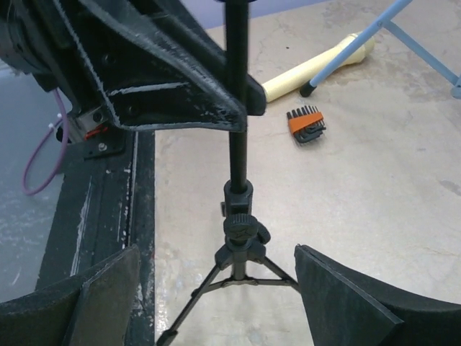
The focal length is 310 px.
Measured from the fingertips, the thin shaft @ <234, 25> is 9.9 cm away.
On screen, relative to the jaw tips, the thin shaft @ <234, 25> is higher.
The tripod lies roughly 6.2 cm from the fingertips.
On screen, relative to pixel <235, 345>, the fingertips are higher.
